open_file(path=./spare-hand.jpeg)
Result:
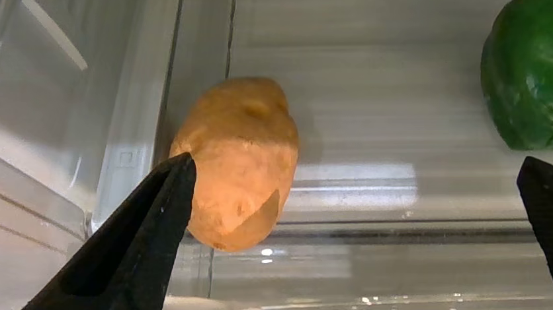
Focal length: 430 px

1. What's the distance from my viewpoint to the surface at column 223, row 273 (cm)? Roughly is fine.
29 cm
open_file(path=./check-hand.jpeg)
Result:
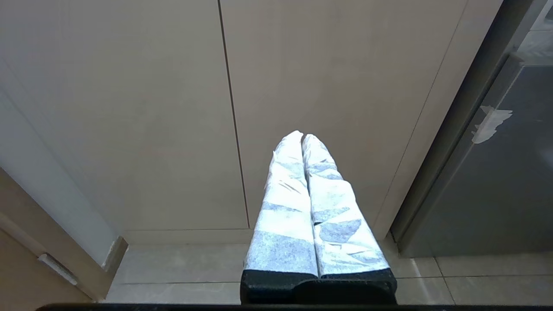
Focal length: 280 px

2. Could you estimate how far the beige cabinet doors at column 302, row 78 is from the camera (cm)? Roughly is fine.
68 cm
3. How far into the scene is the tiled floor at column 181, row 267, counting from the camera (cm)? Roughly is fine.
113 cm
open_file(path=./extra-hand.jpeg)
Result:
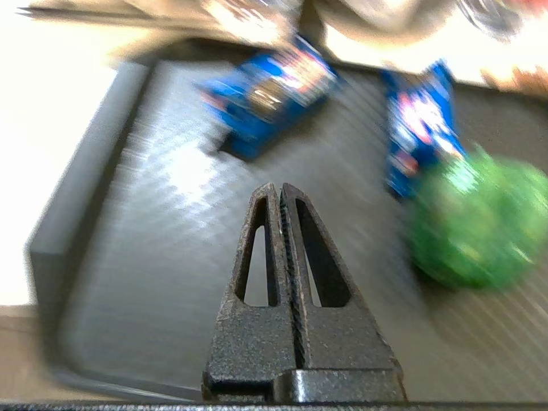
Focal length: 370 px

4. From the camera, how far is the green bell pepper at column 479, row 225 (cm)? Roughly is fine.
23 cm
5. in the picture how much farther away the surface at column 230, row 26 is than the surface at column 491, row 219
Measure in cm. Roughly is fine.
13 cm
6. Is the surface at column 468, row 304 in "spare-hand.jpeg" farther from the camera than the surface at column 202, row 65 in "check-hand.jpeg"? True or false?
false
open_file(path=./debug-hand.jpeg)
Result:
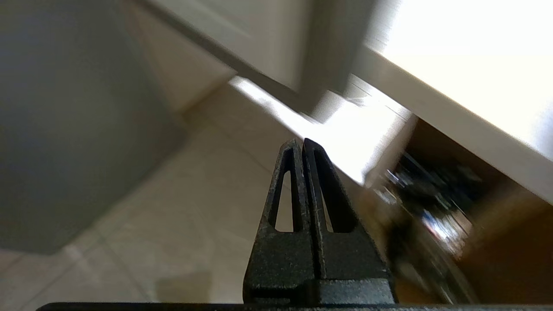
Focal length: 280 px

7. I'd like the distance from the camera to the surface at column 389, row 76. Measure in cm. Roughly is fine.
33 cm
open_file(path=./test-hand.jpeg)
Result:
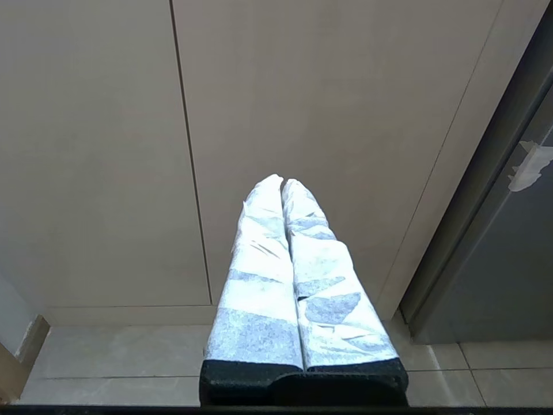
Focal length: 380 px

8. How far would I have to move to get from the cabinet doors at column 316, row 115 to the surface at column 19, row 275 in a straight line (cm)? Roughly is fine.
87 cm
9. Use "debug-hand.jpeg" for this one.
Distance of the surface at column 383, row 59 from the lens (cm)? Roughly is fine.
32 cm
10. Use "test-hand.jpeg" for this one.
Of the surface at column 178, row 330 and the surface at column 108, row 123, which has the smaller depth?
the surface at column 108, row 123
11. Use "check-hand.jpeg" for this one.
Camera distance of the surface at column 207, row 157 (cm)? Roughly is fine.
84 cm
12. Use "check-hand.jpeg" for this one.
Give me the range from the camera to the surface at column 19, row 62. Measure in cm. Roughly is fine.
63 cm
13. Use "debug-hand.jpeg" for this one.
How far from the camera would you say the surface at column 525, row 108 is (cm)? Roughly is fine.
28 cm
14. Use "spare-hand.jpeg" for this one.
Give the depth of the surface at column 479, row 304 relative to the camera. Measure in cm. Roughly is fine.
25 cm
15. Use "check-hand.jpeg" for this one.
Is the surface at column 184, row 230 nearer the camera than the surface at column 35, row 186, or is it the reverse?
the surface at column 35, row 186
